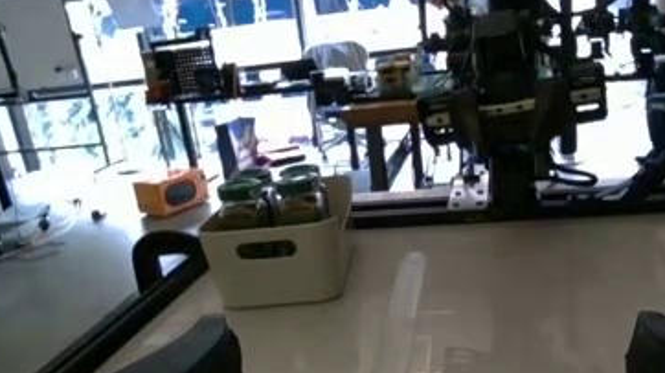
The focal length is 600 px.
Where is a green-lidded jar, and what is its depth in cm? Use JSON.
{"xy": [302, 203], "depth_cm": 67.0}
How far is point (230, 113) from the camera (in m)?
3.319
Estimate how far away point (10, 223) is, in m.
3.632
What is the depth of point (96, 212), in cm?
382.8
